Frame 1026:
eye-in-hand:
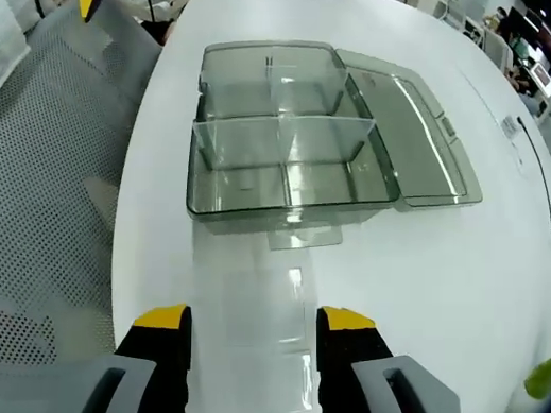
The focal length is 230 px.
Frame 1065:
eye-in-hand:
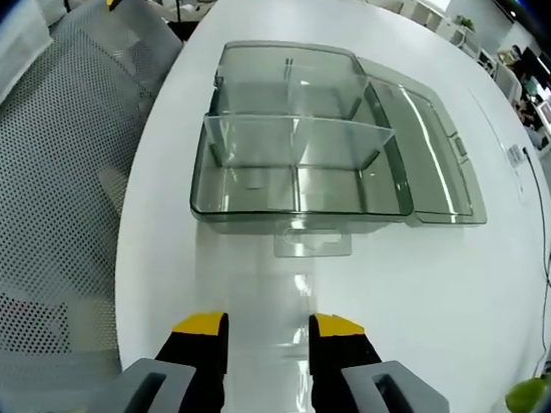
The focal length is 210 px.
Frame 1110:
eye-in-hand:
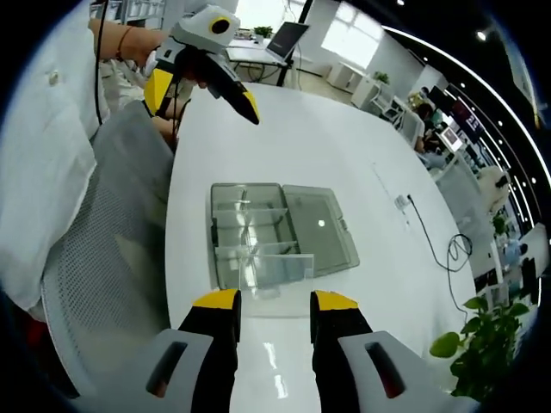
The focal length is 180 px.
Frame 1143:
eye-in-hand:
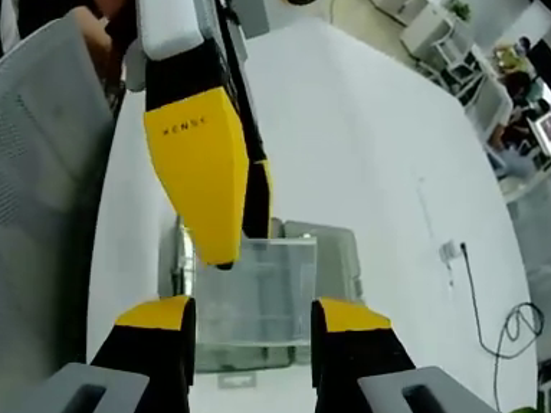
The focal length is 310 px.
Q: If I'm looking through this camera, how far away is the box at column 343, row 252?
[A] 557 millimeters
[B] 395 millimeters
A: B
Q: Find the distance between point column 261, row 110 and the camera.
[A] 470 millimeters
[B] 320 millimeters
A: A
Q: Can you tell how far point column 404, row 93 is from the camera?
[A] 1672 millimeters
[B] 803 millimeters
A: B
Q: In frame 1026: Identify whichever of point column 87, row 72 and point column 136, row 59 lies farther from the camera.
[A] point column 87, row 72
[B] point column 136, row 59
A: B
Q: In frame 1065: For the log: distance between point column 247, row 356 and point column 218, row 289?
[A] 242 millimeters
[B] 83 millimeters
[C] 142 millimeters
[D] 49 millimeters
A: D
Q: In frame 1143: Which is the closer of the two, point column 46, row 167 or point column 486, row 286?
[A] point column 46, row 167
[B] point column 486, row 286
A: A
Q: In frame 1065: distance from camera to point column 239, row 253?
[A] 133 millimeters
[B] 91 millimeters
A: A
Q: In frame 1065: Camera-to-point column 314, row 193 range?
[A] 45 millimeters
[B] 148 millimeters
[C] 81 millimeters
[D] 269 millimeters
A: B
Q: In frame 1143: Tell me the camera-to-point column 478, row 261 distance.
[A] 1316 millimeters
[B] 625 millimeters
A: B
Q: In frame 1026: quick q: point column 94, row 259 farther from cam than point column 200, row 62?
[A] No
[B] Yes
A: A
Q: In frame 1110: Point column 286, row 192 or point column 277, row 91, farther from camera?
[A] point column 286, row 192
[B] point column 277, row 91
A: B
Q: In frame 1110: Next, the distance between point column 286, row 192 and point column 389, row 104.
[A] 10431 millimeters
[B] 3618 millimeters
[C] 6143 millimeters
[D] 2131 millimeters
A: B
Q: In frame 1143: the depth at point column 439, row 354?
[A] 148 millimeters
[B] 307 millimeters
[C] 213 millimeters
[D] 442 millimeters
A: D
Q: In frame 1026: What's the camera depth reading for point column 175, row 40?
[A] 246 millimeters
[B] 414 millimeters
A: A
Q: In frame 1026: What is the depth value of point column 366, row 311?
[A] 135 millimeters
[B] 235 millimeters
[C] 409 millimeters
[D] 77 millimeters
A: A
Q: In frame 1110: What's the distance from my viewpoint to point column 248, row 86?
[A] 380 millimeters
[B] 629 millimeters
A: B
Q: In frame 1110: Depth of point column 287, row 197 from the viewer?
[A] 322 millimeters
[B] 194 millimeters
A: A
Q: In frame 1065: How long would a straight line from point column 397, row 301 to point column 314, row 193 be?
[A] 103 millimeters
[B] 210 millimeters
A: A
